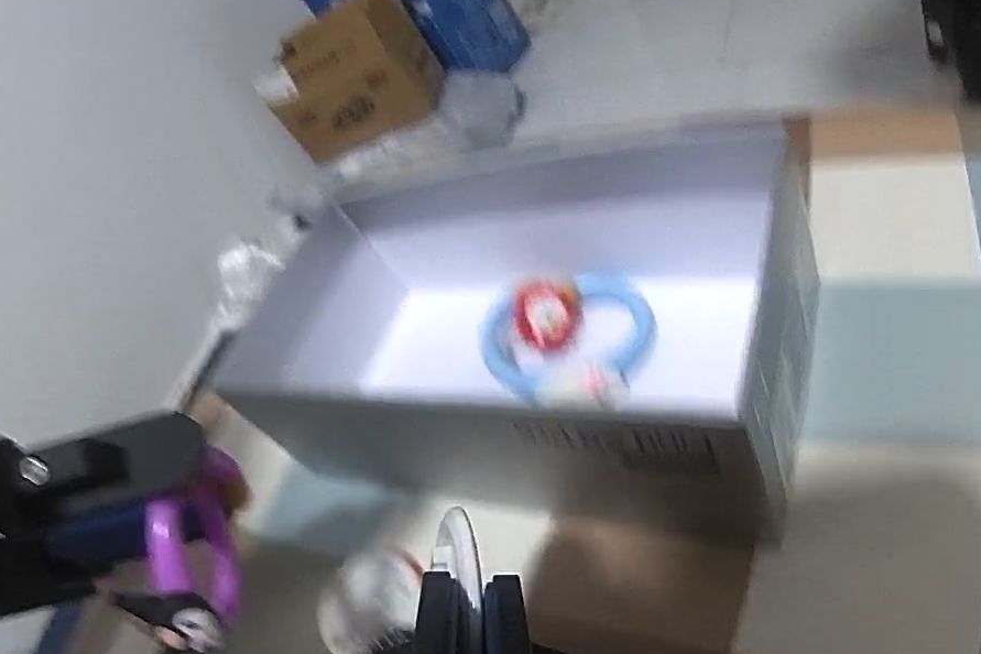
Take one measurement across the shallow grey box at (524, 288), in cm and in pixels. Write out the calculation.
Actual size ≈ 11.3 cm
Opposite edges: (492, 500), (546, 150)
Apparent size = √((546 − 492)² + (500 − 150)²) = 354 px
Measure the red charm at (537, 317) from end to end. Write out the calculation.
Actual size ≈ 2.4 cm
Opposite edges: (513, 317), (581, 317)
Apparent size = 581 − 513 = 68 px
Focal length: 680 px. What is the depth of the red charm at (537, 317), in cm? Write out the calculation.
Distance from the camera = focal length × actual size / apparent size = 680 × 2.4 / 68 = 24.0 cm
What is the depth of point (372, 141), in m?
1.130
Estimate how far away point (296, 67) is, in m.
1.027
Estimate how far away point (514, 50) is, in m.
1.313
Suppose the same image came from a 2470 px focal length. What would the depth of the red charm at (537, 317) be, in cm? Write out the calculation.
Distance from the camera = focal length × actual size / apparent size = 2470 × 2.4 / 68 = 87.2 cm
